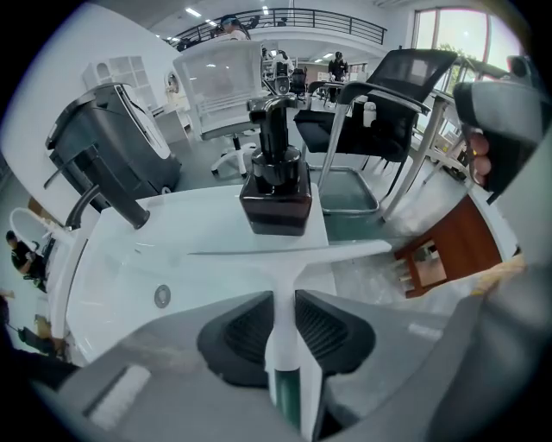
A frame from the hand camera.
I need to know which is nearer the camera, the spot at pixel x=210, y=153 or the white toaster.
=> I'd need a view that shows the white toaster, and this one doesn't.
Could you estimate how far the spot at pixel x=320, y=224 is from the camera in cm?
=> 17.0 centimeters
Give the pixel coordinates of the sink.
=> x=194, y=227
depth check: the spot at pixel x=348, y=189 vs the spot at pixel x=216, y=124, which is farther
=> the spot at pixel x=348, y=189
How far back from the lens is the dark soap bottle in cm?
=> 10.8 centimeters
